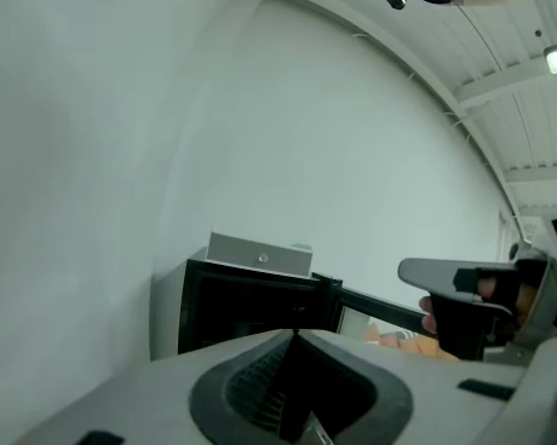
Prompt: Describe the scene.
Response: A wide-angle view shows a white room with plain walls and a white ceiling with beams. A grey box-like object with a small round knob or lock sits on top of a black-framed unit. On the right, a hand holds a dark and grey device, and parts of the gripper show at the bottom.

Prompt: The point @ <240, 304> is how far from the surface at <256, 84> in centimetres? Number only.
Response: 95.4

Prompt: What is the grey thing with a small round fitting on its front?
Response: It is a grey, box-like object that looks like a drawer or case with a small knob or lock.

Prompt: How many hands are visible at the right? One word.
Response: One

